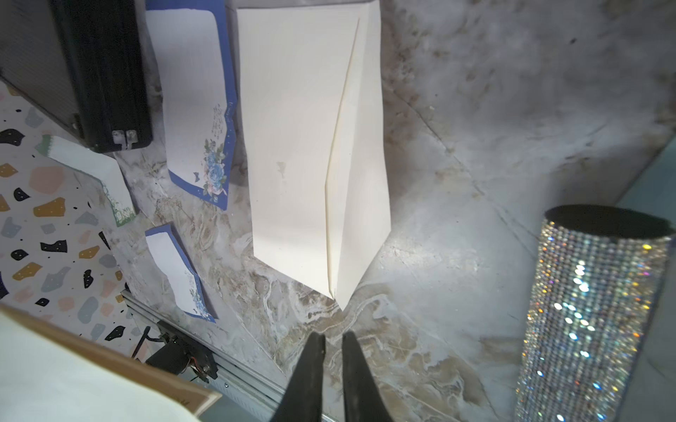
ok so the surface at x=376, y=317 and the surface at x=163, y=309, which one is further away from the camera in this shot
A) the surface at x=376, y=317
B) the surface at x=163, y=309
B) the surface at x=163, y=309
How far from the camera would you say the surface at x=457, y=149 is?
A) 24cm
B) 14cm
B) 14cm
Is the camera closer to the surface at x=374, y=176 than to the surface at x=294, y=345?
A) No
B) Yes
B) Yes
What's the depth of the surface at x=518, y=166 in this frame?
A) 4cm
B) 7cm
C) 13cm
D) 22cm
C) 13cm
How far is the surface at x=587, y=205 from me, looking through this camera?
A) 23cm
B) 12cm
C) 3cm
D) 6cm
B) 12cm
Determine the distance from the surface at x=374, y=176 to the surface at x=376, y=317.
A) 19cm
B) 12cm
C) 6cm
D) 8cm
B) 12cm
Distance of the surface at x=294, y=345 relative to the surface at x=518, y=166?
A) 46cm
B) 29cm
B) 29cm
